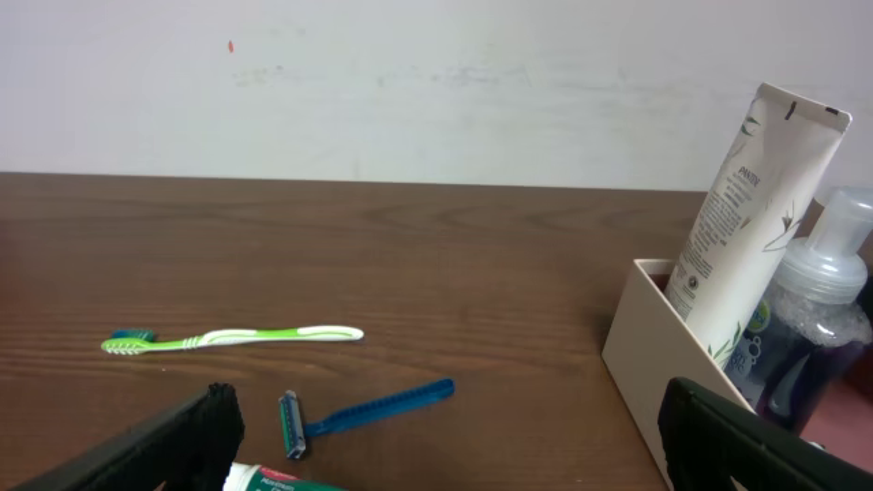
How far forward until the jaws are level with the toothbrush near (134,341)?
roughly 19 cm
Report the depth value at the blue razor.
roughly 29 cm
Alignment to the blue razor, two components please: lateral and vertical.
left 5 cm, then down 15 cm
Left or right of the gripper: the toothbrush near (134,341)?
left
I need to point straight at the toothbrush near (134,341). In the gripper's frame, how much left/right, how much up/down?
left 23 cm, then down 14 cm
